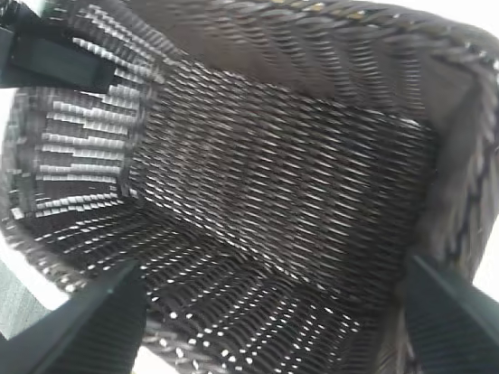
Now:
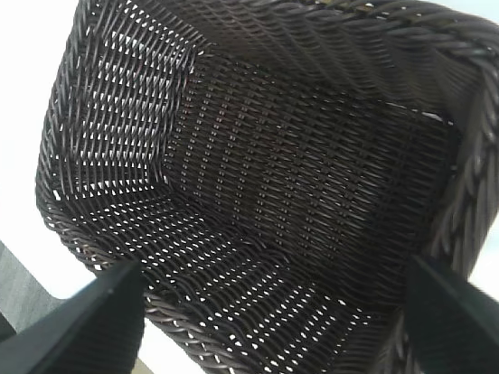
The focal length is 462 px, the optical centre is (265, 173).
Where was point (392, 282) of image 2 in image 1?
[378, 287]
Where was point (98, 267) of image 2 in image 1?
[70, 289]
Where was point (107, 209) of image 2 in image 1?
[73, 226]
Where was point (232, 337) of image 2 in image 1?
[225, 353]
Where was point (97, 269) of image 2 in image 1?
[69, 291]
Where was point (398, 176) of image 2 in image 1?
[379, 181]
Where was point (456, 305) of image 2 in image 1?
on the gripper
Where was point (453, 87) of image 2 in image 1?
[440, 92]
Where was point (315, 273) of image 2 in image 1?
[300, 282]
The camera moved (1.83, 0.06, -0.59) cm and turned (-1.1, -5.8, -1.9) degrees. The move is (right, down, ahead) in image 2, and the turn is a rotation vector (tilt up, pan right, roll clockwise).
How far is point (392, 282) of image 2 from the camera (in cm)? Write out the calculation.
Match in image 1: (378, 287)
Lens distortion: small
Corrected for the turn = (378, 287) rotated by (1.1, 5.8, 1.9) degrees = (424, 285)
Shift in x = 424 − 392 = 32 px
Pixels from centre = 424 − 265 = 159 px
Depth = (focal length × move right − pixels from centre × move ahead) / shift = (462 × 1.83 − 159 × (-0.59)) / 32 = (845.46 − (-93.81)) / 32 = 939.27 / 32 = 29.4 cm
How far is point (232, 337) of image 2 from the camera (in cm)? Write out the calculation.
Match in image 1: (225, 353)
Lens distortion: small
Corrected for the turn = (225, 353) rotated by (1.1, 5.8, 1.9) degrees = (266, 341)
Shift in x = 266 − 232 = 34 px
Pixels from centre = 266 − 265 = 1 px
Depth = (focal length × move right − pixels from centre × move ahead) / shift = (462 × 1.83 − 1 × (-0.59)) / 34 = (845.46 − (-0.59)) / 34 = 846.05 / 34 = 24.9 cm
